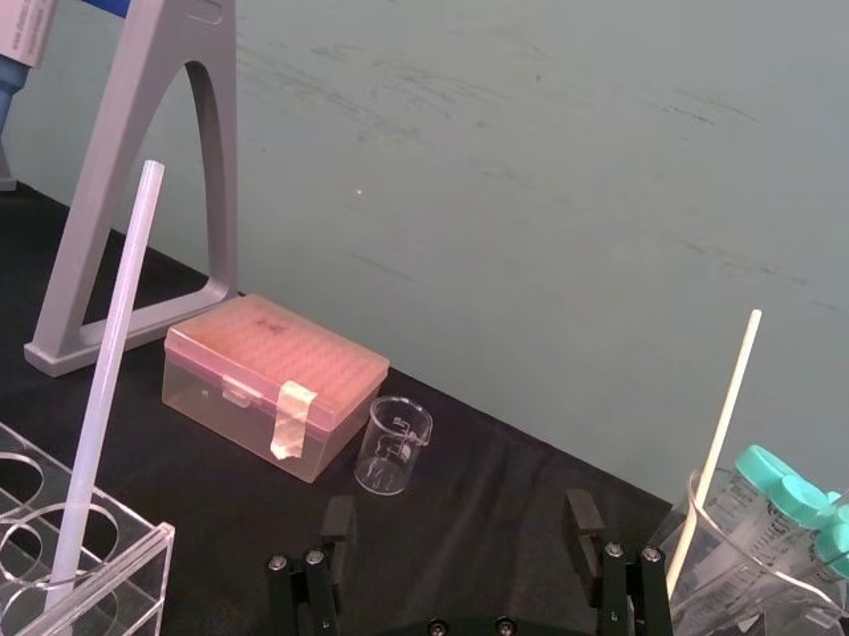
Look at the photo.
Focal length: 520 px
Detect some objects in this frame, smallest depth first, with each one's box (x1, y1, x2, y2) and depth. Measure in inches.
- gray pipette stand: [24, 0, 237, 376]; 10.9 in
- pink pipette tip box: [162, 295, 389, 482]; 11.5 in
- small glass beaker: [356, 396, 432, 496]; 13.3 in
- gray pipette stand: [0, 143, 16, 192]; 19.7 in

